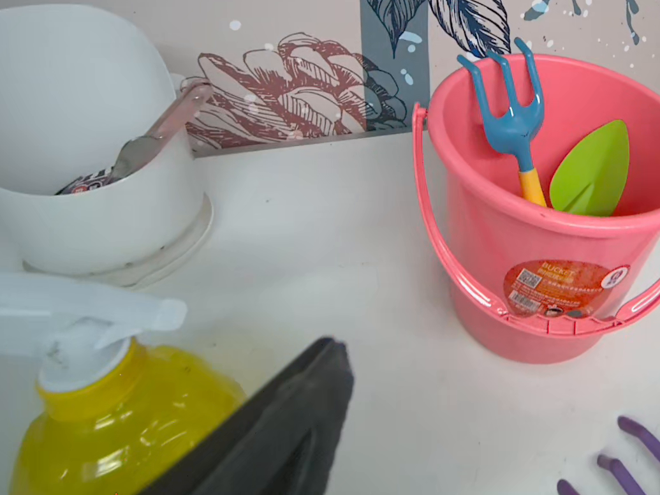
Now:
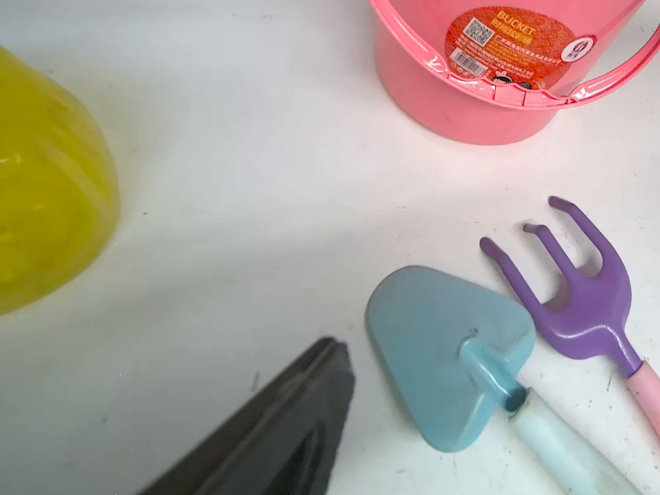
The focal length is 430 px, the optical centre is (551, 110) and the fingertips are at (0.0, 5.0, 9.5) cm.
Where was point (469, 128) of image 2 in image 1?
[531, 352]
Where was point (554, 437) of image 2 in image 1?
out of view
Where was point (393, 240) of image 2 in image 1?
[471, 482]
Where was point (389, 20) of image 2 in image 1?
[458, 278]
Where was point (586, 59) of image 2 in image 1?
[624, 282]
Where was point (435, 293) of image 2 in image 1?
out of view
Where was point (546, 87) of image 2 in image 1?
[593, 310]
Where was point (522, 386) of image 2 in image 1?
out of view
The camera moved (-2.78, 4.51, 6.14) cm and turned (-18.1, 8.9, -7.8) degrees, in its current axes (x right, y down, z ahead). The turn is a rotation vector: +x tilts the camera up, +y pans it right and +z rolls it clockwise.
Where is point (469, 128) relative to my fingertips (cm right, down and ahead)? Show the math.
Same point in image 1: (531, 352)
Lens distortion: small, but non-square pixels can throw off triangulation
Depth ~ 30.8 cm
Right of the camera = (x - centre x) * depth / focal length = (469 - 551) * 30.8 / 430 = -5.9 cm
Down from the camera = (y - centre y) * depth / focal length = (128 - 110) * 30.8 / 430 = 1.3 cm
Offset = (right, down, depth) - fingertips = (-5.9, 1.3, 30.8) - (0.0, 5.0, 9.5) = (-5.9, -3.7, 21.3) cm
If I closed now, would that point be between the fingertips? no
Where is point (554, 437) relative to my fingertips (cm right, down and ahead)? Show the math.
Same point in image 1: out of view, so can't triangulate
Depth ~ 21.0 cm
Right of the camera ~ 0.2 cm
Down from the camera ~ 15.0 cm
Offset = (right, down, depth) - fingertips = (0.2, 15.0, 21.0) - (0.0, 5.0, 9.5) = (0.2, 10.0, 11.5) cm
If I closed now, would that point be between the fingertips? no
